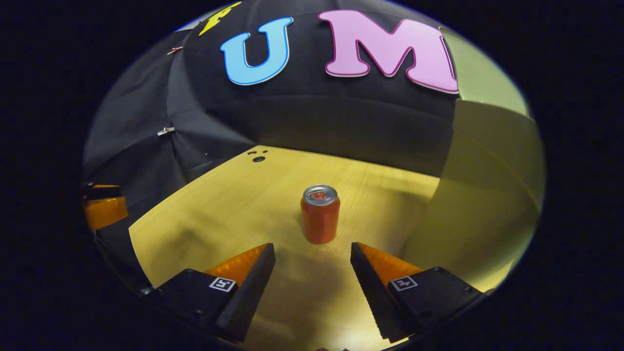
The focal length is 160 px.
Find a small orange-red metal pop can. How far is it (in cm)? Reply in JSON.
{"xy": [320, 214], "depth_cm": 22.9}
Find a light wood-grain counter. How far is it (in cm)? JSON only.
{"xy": [234, 204], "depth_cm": 38.6}
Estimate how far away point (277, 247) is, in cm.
28.0
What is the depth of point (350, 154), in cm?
55.8
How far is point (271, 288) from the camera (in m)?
0.202
